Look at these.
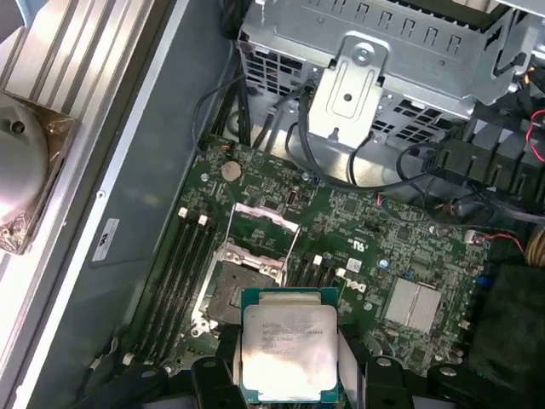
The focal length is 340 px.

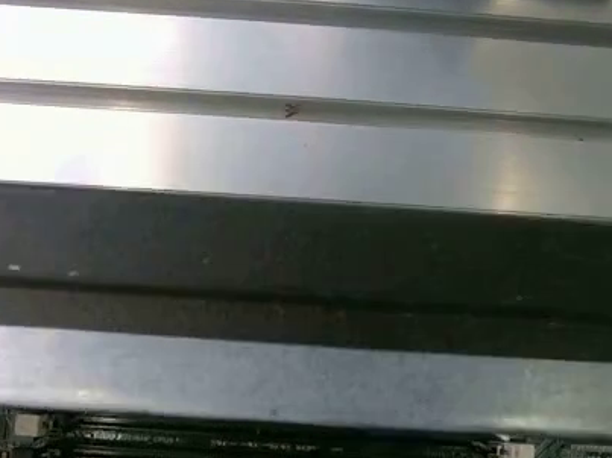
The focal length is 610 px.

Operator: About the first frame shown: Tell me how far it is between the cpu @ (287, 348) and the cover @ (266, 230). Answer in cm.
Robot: The real-world distance between the cpu @ (287, 348) and the cover @ (266, 230) is approximately 18.7 cm.
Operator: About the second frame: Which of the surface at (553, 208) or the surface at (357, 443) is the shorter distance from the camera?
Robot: Of the surface at (553, 208) and the surface at (357, 443), the lower depth value goes to the surface at (357, 443).
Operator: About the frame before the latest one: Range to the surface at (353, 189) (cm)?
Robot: The surface at (353, 189) sits 32.8 cm from the camera.
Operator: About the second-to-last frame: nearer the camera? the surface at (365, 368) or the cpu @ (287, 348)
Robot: For the surface at (365, 368) versus the cpu @ (287, 348), closer to the camera is the surface at (365, 368).
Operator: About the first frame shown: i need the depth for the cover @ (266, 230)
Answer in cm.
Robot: From where the picture was taken, the cover @ (266, 230) is about 33.4 cm away.
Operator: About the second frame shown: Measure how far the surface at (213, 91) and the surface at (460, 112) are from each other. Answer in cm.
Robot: A straight line from the surface at (213, 91) to the surface at (460, 112) would be 9.7 cm long.
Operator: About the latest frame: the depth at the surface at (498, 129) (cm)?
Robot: From where the picture was taken, the surface at (498, 129) is about 24.0 cm away.
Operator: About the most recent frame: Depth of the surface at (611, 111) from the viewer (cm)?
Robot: The z-distance from the camera to the surface at (611, 111) is 24.1 cm.
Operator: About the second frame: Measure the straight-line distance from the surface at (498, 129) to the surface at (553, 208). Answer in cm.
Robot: Going straight from the surface at (498, 129) to the surface at (553, 208) covers 3.7 cm.
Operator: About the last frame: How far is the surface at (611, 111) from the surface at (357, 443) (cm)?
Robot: The straight-line distance between the surface at (611, 111) and the surface at (357, 443) is 16.4 cm.
